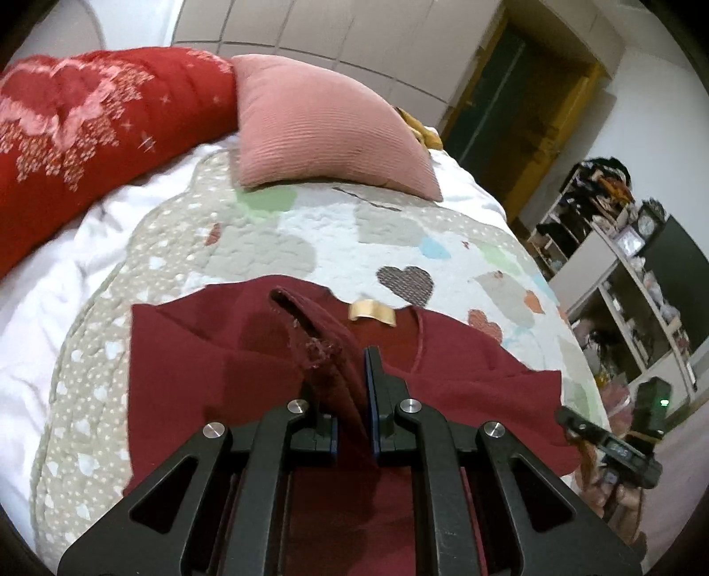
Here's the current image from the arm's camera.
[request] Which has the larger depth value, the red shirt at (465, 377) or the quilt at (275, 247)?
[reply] The quilt.
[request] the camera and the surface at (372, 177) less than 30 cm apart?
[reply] No.
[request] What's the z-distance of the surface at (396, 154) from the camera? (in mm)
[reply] Approximately 425 mm.
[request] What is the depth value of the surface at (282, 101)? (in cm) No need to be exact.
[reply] Approximately 32 cm.
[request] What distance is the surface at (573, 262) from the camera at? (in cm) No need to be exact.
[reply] Approximately 128 cm.
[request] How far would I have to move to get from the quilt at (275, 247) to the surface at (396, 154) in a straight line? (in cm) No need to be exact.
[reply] Approximately 28 cm.
